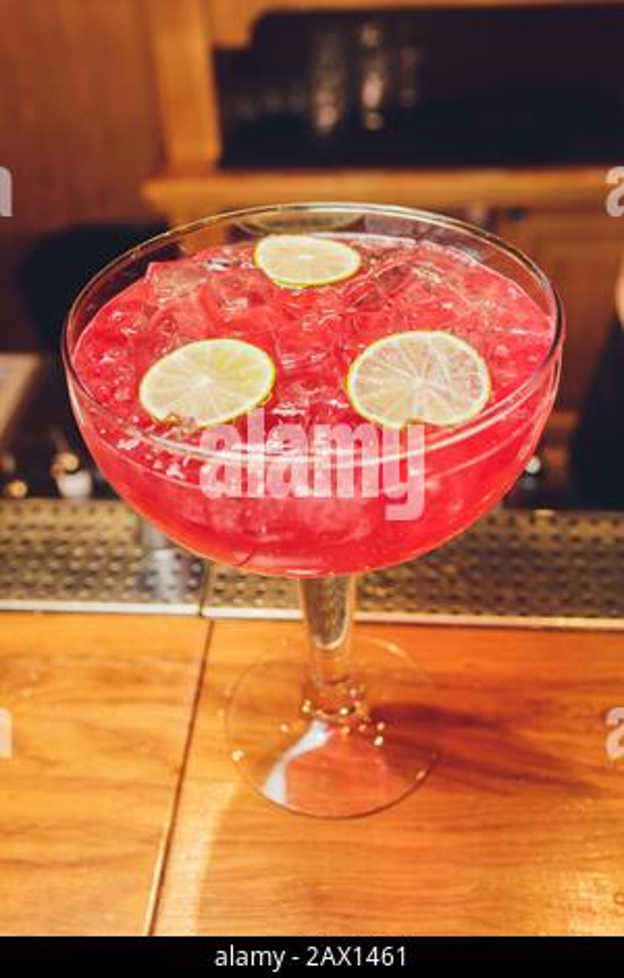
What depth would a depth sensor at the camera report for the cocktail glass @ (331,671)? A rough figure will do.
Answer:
63 centimetres.
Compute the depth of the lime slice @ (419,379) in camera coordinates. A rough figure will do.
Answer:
54 centimetres.
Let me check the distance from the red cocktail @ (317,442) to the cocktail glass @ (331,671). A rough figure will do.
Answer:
13 centimetres.
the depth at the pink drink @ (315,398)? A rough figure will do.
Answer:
54 centimetres.
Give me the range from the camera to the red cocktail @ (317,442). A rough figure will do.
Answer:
52 centimetres.
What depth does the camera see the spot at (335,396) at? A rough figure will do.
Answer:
54 centimetres.
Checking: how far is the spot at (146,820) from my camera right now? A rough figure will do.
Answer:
59 centimetres.
